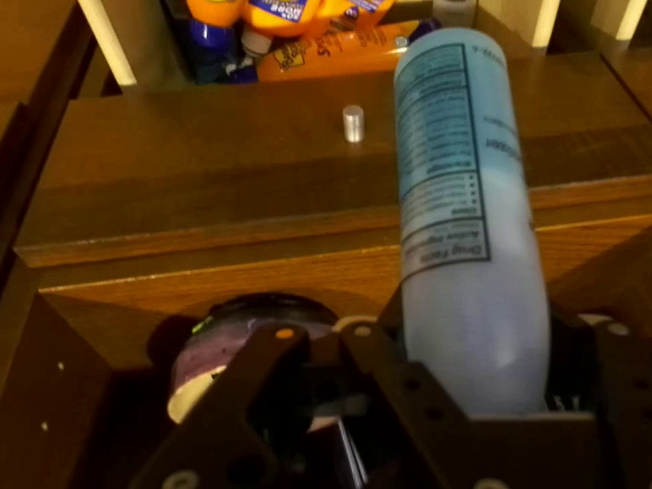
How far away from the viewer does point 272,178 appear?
10.68 inches

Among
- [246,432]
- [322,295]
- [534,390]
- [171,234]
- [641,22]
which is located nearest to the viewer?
[246,432]

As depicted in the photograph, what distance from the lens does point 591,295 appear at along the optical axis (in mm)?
320

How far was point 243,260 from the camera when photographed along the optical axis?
260mm

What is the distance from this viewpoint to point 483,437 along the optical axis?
0.256 feet

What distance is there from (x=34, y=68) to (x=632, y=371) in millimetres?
396

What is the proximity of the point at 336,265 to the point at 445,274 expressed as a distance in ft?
0.444

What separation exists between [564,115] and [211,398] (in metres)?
0.272

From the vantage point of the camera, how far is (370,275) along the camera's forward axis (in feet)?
0.908

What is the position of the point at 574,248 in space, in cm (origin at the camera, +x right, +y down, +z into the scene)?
(14.3, 0.2, 27.6)

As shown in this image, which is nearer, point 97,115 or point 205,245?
point 205,245

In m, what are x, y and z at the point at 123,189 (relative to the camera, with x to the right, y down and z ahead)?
(-0.107, -0.029, 0.274)

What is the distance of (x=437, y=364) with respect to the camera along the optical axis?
0.127 meters

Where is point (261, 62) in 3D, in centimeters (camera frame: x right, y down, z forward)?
(-5.5, -15.9, 44.3)

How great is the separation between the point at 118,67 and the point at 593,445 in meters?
0.346

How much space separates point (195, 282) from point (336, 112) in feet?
0.427

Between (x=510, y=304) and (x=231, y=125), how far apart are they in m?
0.221

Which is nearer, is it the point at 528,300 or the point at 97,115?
the point at 528,300

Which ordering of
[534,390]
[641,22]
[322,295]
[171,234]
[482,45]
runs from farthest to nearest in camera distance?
[641,22], [322,295], [171,234], [482,45], [534,390]

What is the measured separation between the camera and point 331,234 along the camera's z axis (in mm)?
264

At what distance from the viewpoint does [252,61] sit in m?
0.467

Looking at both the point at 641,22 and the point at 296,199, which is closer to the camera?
the point at 296,199

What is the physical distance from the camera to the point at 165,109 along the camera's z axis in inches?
12.44
